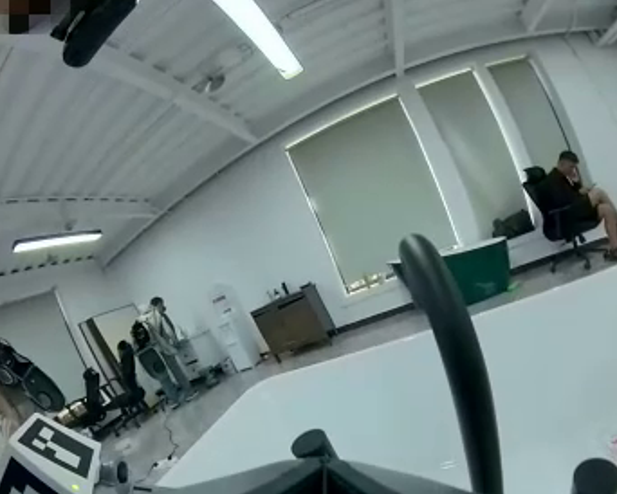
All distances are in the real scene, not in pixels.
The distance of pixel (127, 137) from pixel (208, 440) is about 2.94 metres.
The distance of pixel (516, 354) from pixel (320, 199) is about 3.07 metres.
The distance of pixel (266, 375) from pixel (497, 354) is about 2.71 metres.
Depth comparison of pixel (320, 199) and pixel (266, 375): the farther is pixel (320, 199).
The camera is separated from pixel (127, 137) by 2.49 metres.
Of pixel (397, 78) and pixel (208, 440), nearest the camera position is pixel (208, 440).
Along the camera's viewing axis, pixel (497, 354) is 0.65 metres out.
